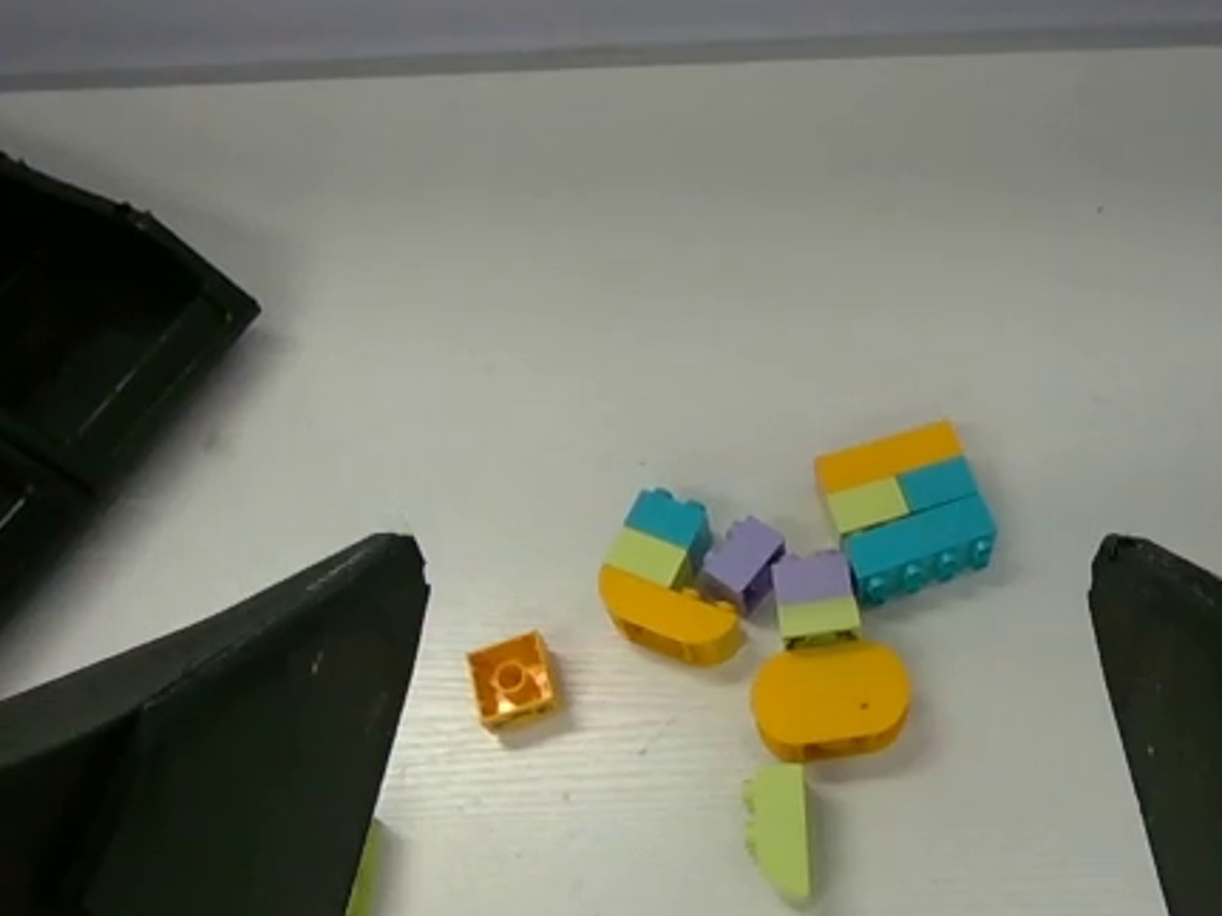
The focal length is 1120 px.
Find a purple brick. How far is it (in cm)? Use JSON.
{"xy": [738, 571], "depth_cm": 46.9}
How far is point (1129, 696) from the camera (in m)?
0.133
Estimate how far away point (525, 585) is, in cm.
50.5
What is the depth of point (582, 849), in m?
0.444
